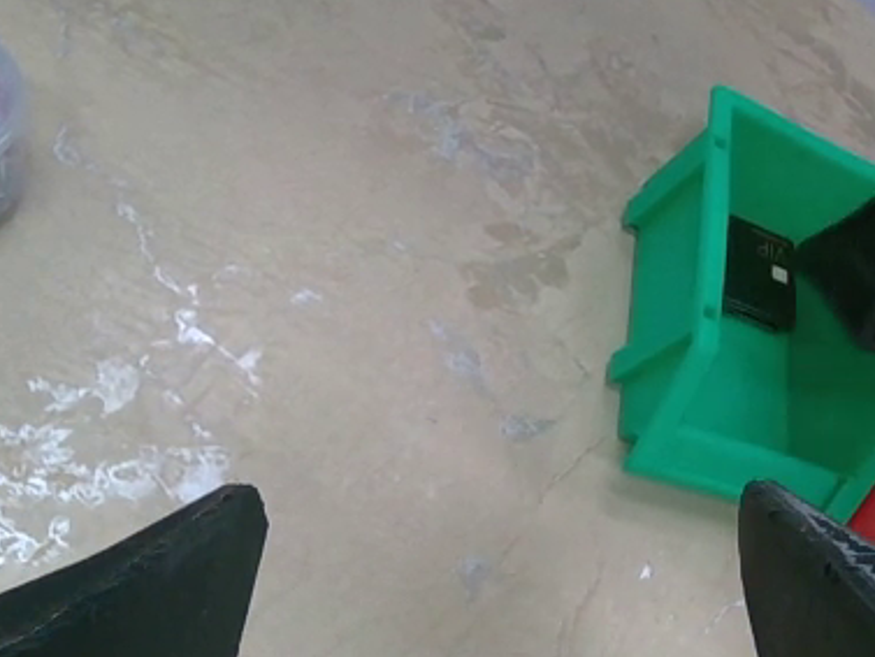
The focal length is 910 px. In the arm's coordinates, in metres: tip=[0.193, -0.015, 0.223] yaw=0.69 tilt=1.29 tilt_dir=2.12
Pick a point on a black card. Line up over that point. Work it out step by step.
Black card: pixel (764, 275)
Where the gripper would land: (257, 647)
Gap right in the picture ≈ 0.243 m
Gap up in the picture ≈ 0.205 m
Picture right, in the arm's axes = (cos(yaw), sin(yaw)) = (cos(0.69), sin(0.69)) = (0.771, 0.637)
Picture up, in the arm's axes = (-sin(yaw), cos(yaw)) = (-0.637, 0.771)
Move = gap right * picture right + gap up * picture up = 0.243 * (0.771, 0.637) + 0.205 * (-0.637, 0.771) = (0.057, 0.313) m
Goal = tip + move = (0.193, -0.015) + (0.057, 0.313) = (0.250, 0.298) m
Length of the move = sqrt(0.057^2 + 0.313^2) = 0.318 m
Lined up before moving (within 0.02 m)? 0.318 >= 0.02, so no
